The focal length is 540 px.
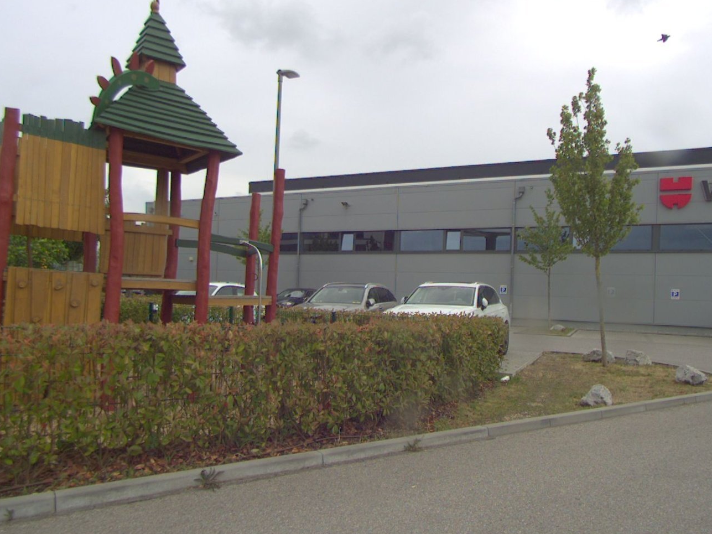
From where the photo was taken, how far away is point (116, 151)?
25.4 ft

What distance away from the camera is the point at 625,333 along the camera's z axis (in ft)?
63.6

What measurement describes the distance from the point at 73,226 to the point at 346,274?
23.9 metres

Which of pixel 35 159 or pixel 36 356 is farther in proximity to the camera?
pixel 35 159

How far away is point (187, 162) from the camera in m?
8.58

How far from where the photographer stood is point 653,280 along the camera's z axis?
2388cm

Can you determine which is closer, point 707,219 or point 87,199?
point 87,199

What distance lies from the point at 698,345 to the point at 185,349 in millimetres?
16264

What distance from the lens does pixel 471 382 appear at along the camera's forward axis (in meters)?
8.39

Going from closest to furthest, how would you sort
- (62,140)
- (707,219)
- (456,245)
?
1. (62,140)
2. (707,219)
3. (456,245)

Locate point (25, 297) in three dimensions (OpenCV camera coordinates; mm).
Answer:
(-3747, 339, 6099)

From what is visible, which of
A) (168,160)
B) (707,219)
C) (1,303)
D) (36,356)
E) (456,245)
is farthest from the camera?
(456,245)

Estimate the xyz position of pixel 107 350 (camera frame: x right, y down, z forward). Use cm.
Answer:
(-181, 59, 392)

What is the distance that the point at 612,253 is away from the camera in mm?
24623

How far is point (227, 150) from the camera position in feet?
25.2

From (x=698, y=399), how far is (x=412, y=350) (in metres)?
4.98

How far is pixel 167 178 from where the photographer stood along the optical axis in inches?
334

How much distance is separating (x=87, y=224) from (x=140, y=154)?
2003 millimetres

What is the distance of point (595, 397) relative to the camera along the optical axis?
7176 mm

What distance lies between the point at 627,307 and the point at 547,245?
555cm

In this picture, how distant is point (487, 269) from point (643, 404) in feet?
65.5

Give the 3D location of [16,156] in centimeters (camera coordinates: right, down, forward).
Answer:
(-385, -119, 616)

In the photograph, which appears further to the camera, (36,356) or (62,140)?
(62,140)
